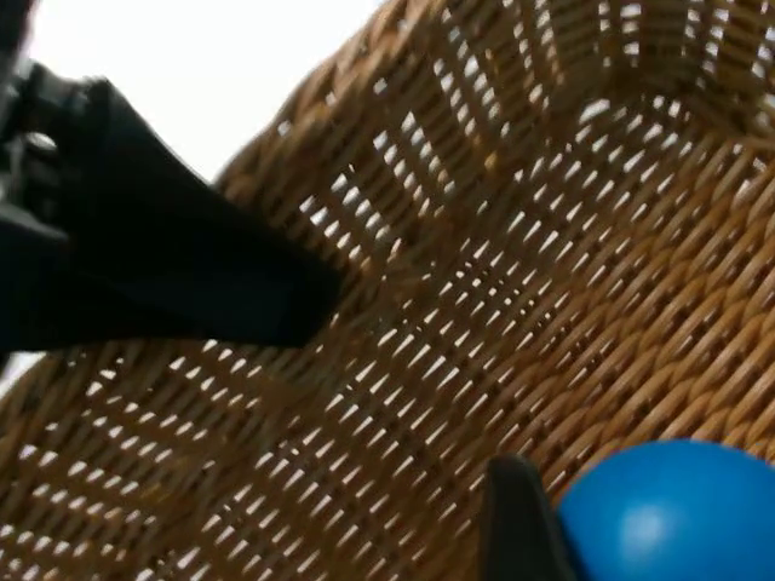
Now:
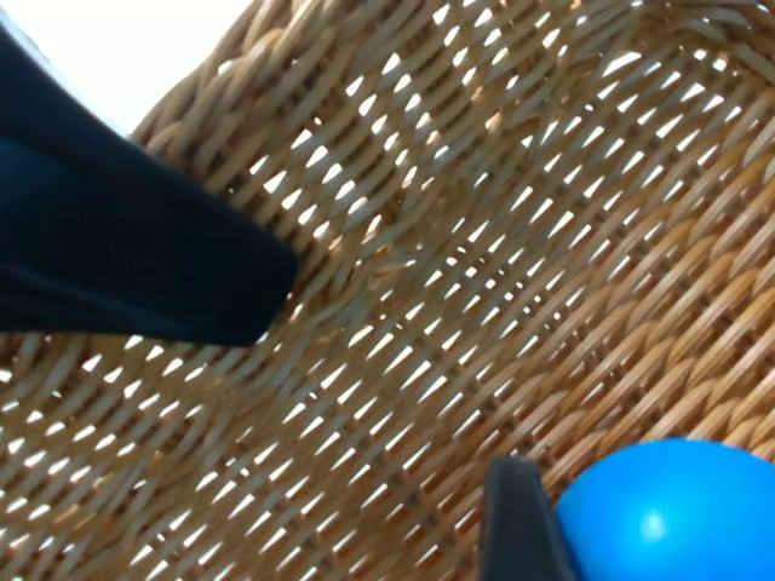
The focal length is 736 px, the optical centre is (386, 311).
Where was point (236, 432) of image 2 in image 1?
[287, 419]
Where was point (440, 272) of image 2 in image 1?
[451, 284]
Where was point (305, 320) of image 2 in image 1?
[342, 326]
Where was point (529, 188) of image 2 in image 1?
[522, 213]
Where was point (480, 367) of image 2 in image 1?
[486, 359]
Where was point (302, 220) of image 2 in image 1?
[339, 246]
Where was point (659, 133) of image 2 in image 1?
[626, 166]
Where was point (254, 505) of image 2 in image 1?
[304, 478]
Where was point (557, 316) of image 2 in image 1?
[548, 316]
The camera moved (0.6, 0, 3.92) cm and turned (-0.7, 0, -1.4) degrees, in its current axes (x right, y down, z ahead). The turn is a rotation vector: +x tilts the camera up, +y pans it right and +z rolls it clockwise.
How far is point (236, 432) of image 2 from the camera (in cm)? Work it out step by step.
In image 1: (287, 419)
Lens distortion: small
With the camera's turn undone = (287, 419) rotated by (0.7, 0, 1.4) degrees = (285, 407)
Shift in x = 285 - 236 = 49 px
Pixels from centre = 285 - 386 = -101 px
Depth = (focal length * move right - pixels from centre * move ahead) / shift = (736 * 0.6 - (-101) * 3.92) / 49 = (441.6 - (-395.92)) / 49 = 837.52 / 49 = 17.1 cm
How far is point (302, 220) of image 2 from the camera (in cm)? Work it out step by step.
In image 1: (339, 246)
Lens distortion: small
With the camera's turn undone = (339, 246) rotated by (0.7, 0, 1.4) degrees = (341, 236)
Shift in x = 341 - 302 = 39 px
Pixels from centre = 341 - 386 = -45 px
Depth = (focal length * move right - pixels from centre * move ahead) / shift = (736 * 0.6 - (-45) * 3.92) / 39 = (441.6 - (-176.4)) / 39 = 618 / 39 = 15.8 cm
